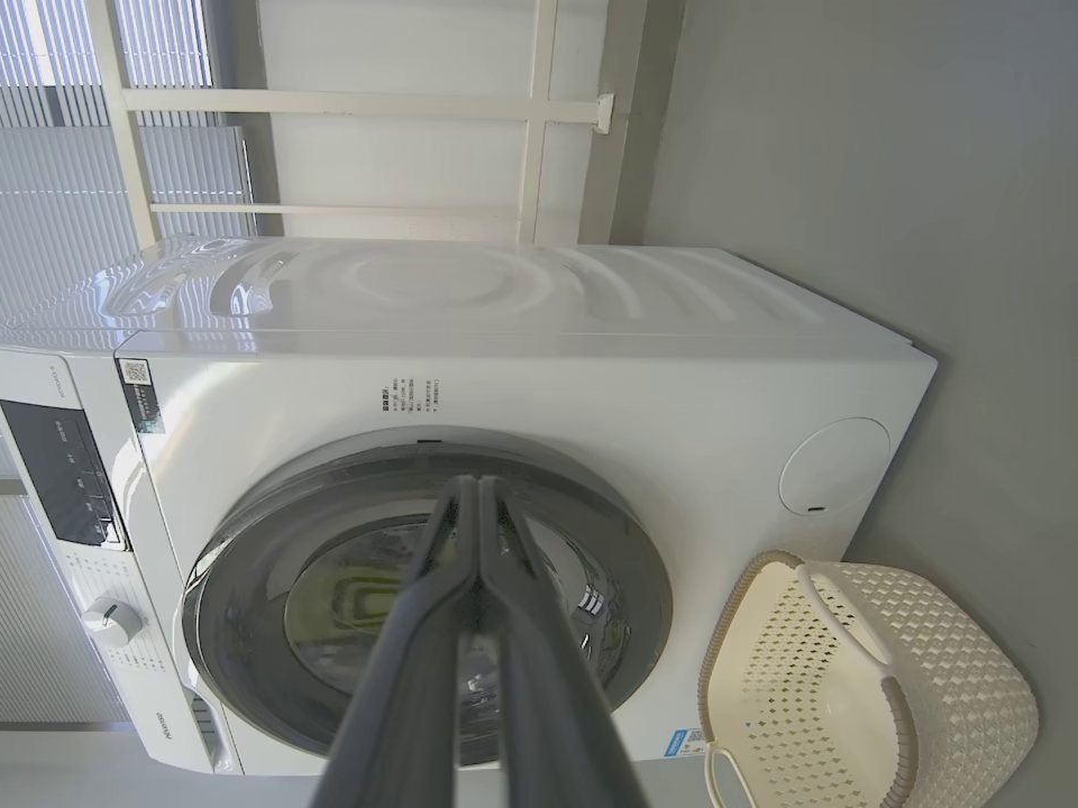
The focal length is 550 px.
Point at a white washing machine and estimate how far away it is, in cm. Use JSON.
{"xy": [529, 382], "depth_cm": 41.8}
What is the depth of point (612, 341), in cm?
43.4
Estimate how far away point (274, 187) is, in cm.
106.0
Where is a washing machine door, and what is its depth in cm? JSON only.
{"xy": [271, 627], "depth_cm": 52.1}
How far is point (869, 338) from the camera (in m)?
0.446
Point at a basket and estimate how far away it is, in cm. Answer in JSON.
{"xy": [956, 683], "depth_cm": 35.4}
